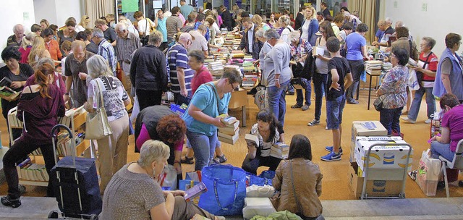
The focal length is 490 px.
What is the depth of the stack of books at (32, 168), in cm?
524.2
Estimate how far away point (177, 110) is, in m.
6.051
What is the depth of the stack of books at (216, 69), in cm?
784.8
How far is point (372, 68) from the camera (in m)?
8.625
